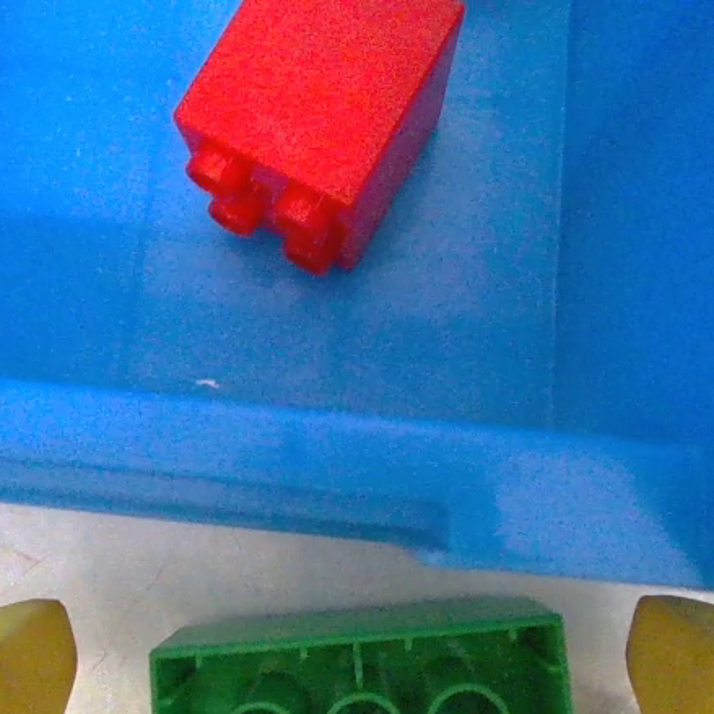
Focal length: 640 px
[INFO] camera depth of the red brick seen at 319,114: 9.7 centimetres
[INFO] lateral move to align with the red brick seen at 319,114: 0.4 centimetres left
[INFO] pre-approach end effector alignment for the green brick seen at 361,700: 0.2 centimetres right / 1.2 centimetres down
[INFO] the blue tray seen at 239,464 left or right of hand: left
